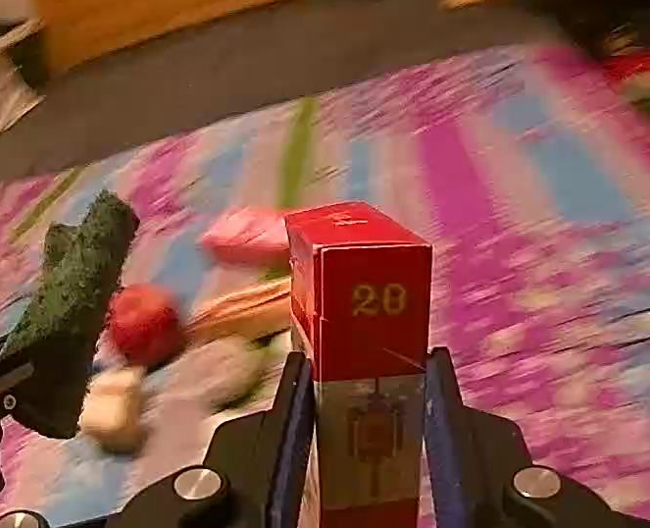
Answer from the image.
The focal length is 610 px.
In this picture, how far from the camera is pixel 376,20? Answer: 1.335 m
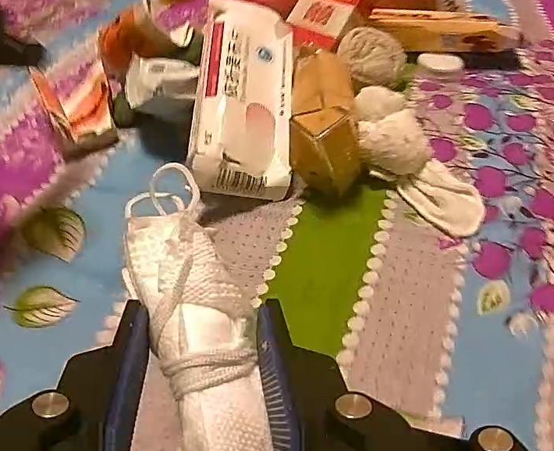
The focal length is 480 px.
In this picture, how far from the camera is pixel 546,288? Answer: 0.213 m
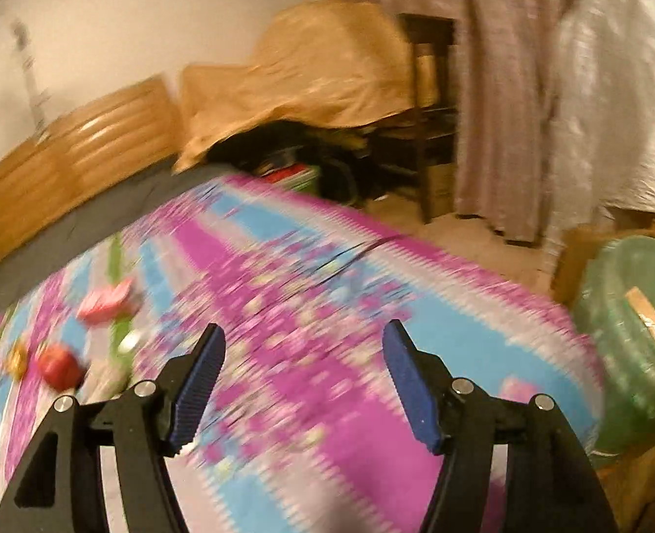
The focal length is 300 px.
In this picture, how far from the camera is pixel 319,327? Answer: 0.318 m
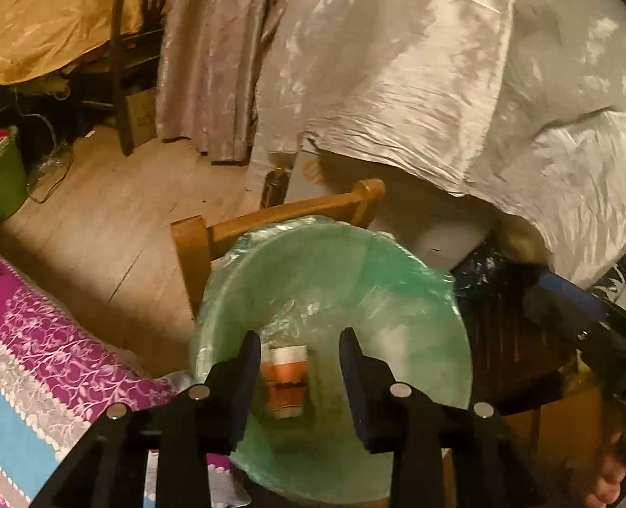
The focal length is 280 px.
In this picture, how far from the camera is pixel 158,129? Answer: 1.008 m
